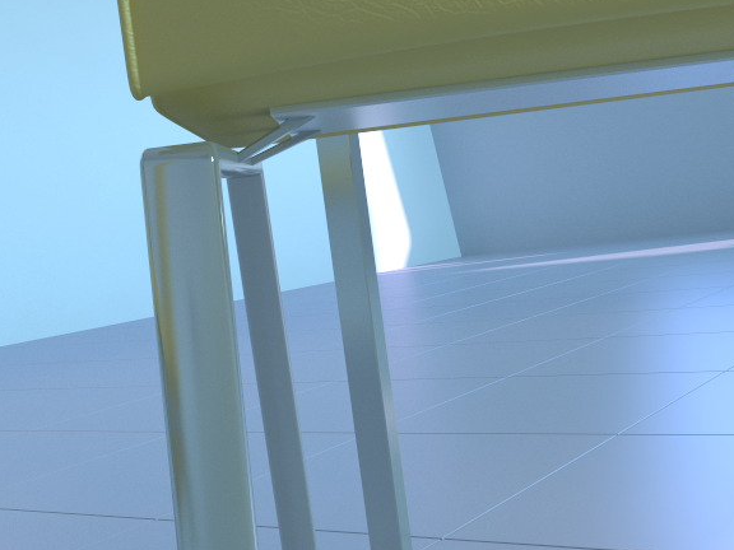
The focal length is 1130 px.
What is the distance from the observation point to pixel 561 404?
151 centimetres

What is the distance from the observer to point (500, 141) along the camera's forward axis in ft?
19.3

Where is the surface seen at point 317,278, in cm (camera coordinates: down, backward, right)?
(2, -519, -22)

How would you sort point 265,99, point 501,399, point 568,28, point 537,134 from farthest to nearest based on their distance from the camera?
1. point 537,134
2. point 501,399
3. point 265,99
4. point 568,28

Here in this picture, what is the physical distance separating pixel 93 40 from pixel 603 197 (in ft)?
8.49

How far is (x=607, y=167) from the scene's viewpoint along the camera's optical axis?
18.3ft

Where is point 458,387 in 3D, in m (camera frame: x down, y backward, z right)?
(0.18, -1.76, 0.14)

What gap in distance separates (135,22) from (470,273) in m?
4.26

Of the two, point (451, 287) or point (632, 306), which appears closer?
point (632, 306)

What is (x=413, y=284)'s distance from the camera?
4332 millimetres

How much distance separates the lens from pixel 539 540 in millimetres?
924

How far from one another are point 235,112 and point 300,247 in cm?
467

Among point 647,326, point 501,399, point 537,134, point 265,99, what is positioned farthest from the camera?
point 537,134

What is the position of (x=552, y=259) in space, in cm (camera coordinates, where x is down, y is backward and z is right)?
(-7, -481, 79)

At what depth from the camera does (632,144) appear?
5.48 metres

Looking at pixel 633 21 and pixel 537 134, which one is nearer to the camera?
pixel 633 21

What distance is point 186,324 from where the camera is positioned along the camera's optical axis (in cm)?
35

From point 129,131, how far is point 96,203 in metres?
0.33

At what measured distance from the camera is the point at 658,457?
45.2 inches

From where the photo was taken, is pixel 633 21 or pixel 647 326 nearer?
pixel 633 21

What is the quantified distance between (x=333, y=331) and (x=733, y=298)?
100 cm

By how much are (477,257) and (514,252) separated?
198mm

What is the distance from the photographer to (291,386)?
0.75 meters
